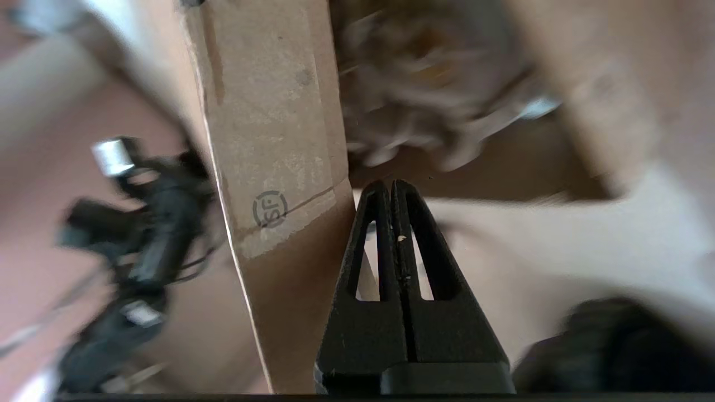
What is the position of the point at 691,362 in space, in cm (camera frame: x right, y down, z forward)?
(30.8, 14.9, 32.9)

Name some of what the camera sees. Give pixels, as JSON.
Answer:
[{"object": "shoes", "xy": [424, 84]}]

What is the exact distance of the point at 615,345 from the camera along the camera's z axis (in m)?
0.348

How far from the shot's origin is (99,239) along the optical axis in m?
0.366

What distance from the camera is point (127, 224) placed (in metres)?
0.367

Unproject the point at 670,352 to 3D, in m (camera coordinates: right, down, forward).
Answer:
(0.292, 0.141, 0.333)

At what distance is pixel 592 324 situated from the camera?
0.373 m

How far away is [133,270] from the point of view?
1.262 feet

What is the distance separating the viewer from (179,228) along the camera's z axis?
14.96 inches

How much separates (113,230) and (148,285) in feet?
0.237

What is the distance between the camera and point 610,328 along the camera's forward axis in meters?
0.355

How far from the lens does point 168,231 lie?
0.376 m
